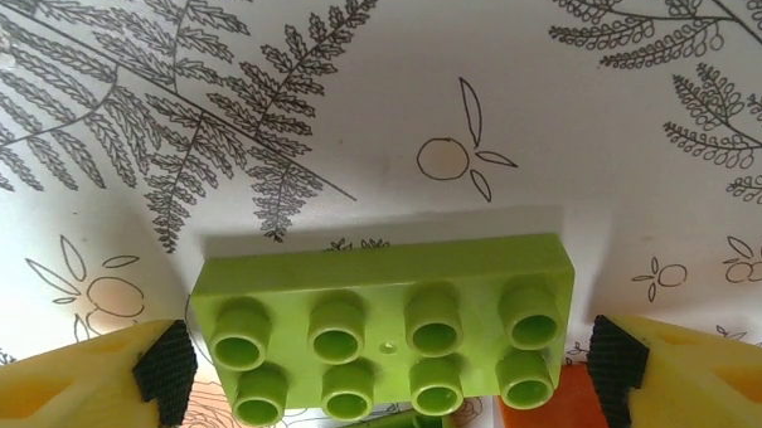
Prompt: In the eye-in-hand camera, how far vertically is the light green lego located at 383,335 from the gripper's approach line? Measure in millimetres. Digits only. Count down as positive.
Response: -6

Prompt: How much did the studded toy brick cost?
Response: The photo doesn't show what the brick cost.

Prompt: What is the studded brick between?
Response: The two gripper fingers

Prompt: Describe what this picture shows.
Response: A lime green toy brick with round studs sits between two yellow gripper fingers with black pads, above a white surface printed with ferns and small round fruits.

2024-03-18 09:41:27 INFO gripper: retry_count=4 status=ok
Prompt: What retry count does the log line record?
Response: 4

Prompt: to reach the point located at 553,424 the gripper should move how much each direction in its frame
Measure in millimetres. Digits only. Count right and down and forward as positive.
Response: [31, 15, -7]

